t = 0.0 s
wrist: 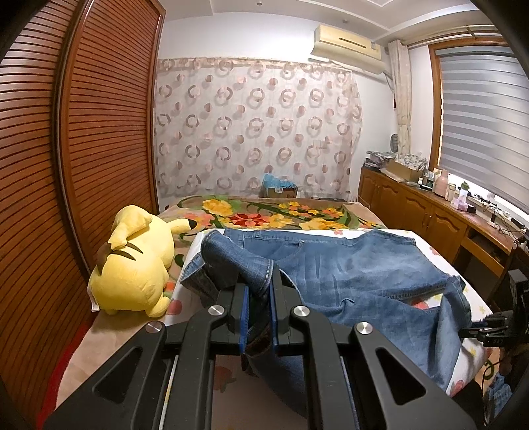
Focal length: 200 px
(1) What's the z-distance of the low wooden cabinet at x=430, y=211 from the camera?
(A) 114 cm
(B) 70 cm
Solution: A
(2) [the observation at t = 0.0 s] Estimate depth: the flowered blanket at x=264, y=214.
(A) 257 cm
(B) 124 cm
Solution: B
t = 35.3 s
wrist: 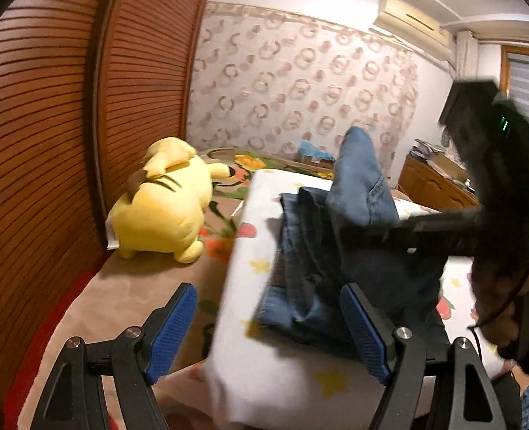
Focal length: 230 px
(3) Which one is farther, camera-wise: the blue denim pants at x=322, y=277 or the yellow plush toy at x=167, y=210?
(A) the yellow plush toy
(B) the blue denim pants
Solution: A
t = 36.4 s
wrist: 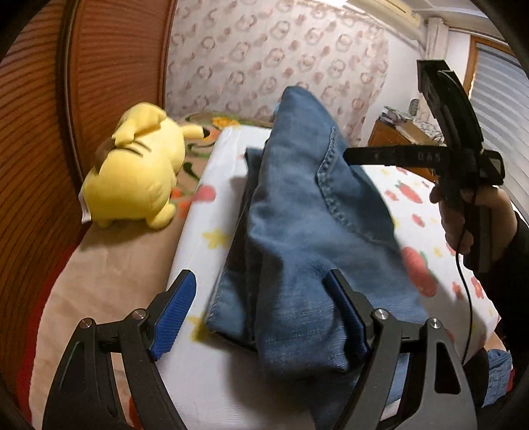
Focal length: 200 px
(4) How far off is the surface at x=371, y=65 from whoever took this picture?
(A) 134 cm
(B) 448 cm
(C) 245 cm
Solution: A
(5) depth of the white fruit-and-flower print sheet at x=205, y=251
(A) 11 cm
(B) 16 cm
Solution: B
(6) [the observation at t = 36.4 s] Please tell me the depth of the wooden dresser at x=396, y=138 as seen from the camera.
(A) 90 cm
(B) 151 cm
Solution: B
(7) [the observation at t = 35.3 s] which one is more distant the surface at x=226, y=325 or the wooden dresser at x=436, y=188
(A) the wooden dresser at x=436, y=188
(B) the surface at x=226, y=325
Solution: A
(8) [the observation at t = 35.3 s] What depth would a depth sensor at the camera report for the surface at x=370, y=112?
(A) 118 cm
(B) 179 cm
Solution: B
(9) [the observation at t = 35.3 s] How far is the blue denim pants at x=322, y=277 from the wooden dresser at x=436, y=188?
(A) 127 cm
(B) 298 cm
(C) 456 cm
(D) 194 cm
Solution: D
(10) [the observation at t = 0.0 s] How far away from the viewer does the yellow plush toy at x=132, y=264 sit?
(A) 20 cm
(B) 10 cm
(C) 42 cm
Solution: C
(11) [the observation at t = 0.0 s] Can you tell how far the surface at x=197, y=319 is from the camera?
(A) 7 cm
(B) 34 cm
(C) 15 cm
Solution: A
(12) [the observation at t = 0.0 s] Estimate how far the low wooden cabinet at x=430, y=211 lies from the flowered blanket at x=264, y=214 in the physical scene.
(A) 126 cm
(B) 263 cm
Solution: A
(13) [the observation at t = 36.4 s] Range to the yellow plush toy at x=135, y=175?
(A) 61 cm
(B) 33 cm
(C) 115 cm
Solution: B
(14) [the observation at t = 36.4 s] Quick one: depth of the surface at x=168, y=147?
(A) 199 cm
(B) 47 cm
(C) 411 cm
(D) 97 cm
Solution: B
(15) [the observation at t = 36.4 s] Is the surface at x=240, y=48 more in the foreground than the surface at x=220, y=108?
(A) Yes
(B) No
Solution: A
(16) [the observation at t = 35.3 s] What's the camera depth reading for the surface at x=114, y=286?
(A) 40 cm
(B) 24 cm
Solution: A
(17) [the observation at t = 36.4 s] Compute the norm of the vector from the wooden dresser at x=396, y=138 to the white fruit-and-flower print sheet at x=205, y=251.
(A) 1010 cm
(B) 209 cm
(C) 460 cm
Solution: B
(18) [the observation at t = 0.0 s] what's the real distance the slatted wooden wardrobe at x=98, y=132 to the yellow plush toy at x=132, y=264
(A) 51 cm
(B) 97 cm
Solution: A
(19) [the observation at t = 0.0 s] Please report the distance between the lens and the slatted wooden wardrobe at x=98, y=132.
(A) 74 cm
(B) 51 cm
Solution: B
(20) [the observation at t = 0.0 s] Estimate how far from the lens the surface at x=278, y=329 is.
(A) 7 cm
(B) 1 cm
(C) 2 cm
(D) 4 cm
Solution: A
